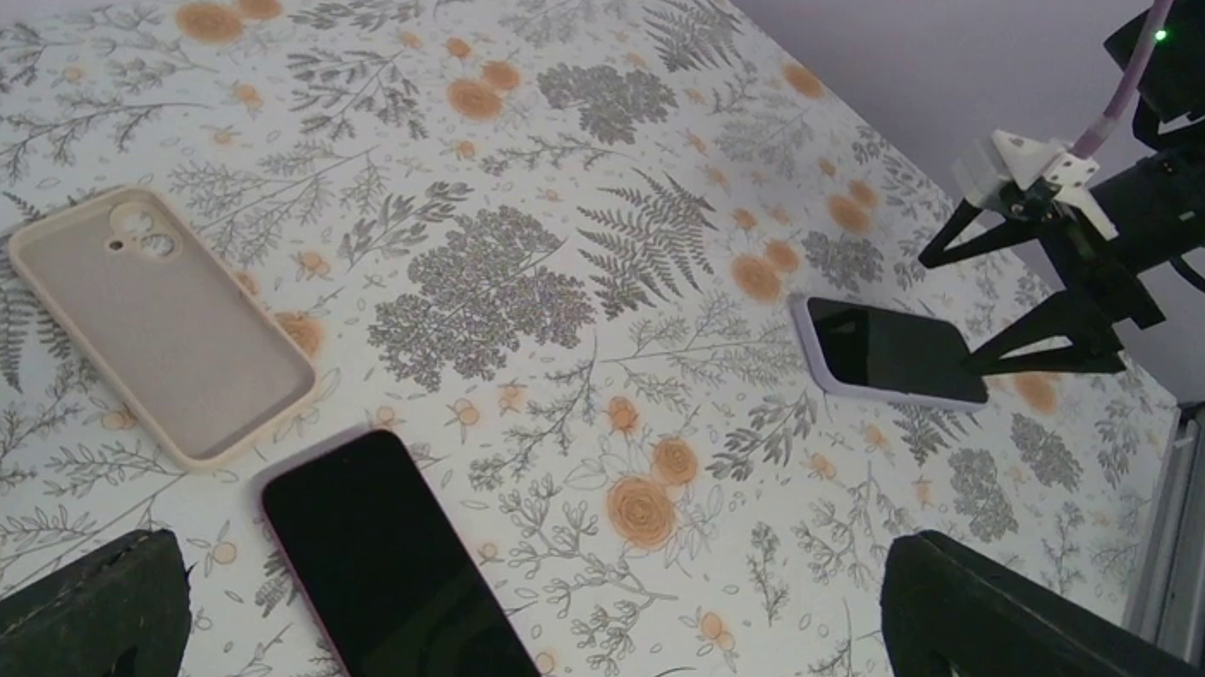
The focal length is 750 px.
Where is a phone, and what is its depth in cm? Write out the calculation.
Position in the image: (399, 597)
Edges: (327, 636), (466, 557)
Span in pixels = sqrt((466 - 327)**2 + (636 - 557)**2) = 160 px
Actual span ~ 6.8 cm
Distance = focal length * actual span / span in pixels = 750 * 6.8 / 160 = 31.9 cm
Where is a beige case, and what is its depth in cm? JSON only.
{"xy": [188, 347], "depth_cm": 35.5}
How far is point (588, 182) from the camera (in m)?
0.53
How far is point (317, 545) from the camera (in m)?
0.32
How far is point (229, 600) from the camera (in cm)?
30.4
